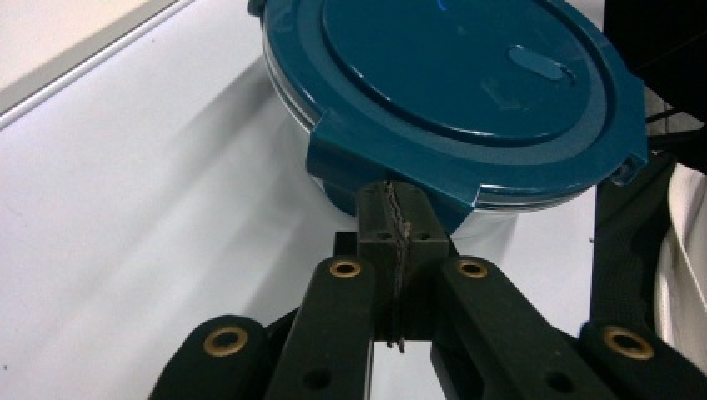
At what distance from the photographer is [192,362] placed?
53 millimetres

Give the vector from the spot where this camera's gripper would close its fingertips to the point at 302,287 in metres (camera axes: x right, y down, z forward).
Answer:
(-0.030, 0.028, 0.033)

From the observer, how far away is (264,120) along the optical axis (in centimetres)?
18.8

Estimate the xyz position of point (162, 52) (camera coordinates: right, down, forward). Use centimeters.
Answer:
(-10.7, -8.3, 20.1)

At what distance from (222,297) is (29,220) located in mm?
82

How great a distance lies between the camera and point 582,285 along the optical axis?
0.171 metres

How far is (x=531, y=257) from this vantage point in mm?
174

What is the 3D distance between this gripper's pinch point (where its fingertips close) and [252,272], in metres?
0.064

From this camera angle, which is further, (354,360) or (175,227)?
(175,227)

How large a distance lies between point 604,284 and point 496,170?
19.6 centimetres

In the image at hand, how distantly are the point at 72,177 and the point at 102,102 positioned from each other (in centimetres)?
4.4

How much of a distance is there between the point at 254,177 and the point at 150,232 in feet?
0.160

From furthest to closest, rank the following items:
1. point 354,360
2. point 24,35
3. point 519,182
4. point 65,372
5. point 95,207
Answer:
1. point 24,35
2. point 95,207
3. point 65,372
4. point 519,182
5. point 354,360

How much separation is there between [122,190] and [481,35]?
0.162m

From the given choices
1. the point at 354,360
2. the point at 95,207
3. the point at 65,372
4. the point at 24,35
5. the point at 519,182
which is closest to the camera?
the point at 354,360

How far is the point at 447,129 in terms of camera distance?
0.102 meters

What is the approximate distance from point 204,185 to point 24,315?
0.076 metres

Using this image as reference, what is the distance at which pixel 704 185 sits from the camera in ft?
0.919

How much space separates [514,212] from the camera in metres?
0.103

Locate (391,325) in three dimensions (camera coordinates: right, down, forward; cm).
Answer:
(0.8, 2.8, 8.0)

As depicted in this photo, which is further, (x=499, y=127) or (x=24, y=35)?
(x=24, y=35)

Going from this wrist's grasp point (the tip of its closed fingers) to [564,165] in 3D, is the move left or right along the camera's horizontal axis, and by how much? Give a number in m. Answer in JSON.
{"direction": "right", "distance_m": 0.050}

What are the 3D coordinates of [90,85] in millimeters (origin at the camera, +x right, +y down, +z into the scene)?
(-131, -57, 179)

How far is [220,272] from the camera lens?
143mm

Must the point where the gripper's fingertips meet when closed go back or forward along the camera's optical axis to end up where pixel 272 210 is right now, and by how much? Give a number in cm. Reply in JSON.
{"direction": "forward", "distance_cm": 4.9}

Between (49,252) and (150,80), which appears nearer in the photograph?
(49,252)

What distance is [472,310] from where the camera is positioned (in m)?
0.061
